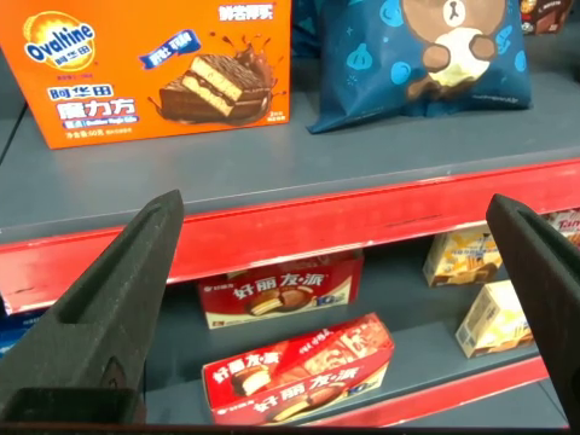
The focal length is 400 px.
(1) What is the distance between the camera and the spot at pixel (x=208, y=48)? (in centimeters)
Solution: 26.7 cm
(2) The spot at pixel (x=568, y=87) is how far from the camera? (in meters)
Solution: 0.383 m
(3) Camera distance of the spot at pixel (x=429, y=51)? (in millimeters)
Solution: 280 mm
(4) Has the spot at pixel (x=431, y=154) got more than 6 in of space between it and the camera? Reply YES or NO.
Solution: YES
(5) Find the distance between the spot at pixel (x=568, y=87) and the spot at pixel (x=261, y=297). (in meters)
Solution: 0.486 m
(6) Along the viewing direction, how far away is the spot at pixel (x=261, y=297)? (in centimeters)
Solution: 63.5 cm
